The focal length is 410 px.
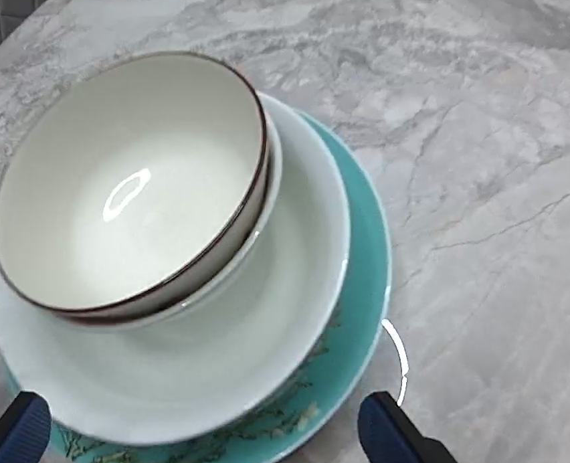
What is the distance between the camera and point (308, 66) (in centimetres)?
27.6

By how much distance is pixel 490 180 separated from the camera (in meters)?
0.22

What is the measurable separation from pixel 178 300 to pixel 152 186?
0.149 ft

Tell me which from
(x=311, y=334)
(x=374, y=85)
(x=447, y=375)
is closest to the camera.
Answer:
(x=311, y=334)

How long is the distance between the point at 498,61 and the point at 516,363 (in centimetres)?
21.6

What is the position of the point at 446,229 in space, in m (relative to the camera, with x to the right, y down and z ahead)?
(0.089, -0.003, 0.213)

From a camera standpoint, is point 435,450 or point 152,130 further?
point 152,130

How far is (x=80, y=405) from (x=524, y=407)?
20.2 cm

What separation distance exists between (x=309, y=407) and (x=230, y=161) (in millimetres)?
94

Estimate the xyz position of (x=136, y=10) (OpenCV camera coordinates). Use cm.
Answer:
(-14.0, -23.7, 36.2)

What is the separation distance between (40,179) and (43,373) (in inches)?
3.14

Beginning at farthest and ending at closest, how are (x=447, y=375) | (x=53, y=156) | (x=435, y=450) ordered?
1. (x=447, y=375)
2. (x=53, y=156)
3. (x=435, y=450)

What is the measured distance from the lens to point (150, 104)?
0.15 m

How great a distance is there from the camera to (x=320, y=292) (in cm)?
13.3

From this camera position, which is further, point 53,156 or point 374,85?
point 374,85

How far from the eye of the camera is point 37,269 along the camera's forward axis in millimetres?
125

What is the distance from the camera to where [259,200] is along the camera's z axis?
12.6 cm

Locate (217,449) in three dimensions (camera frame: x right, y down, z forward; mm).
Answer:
(-24, 85, 141)

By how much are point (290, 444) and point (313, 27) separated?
11.42 inches

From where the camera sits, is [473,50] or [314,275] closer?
[314,275]

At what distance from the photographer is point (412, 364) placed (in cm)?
18.5

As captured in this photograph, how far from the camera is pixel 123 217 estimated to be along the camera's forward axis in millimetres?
138

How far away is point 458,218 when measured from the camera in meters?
0.21
